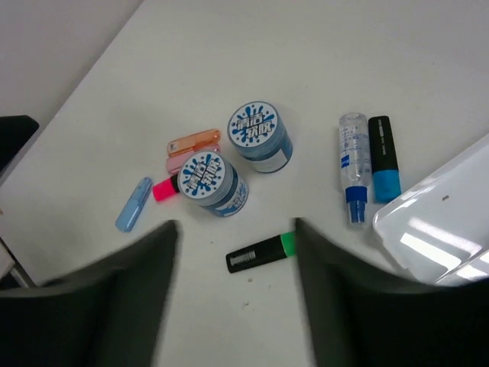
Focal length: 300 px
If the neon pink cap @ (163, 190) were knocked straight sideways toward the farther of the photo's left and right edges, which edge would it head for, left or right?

right

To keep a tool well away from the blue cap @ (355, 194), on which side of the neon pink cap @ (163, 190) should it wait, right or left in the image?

left

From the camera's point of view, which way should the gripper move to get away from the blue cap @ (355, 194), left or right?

left

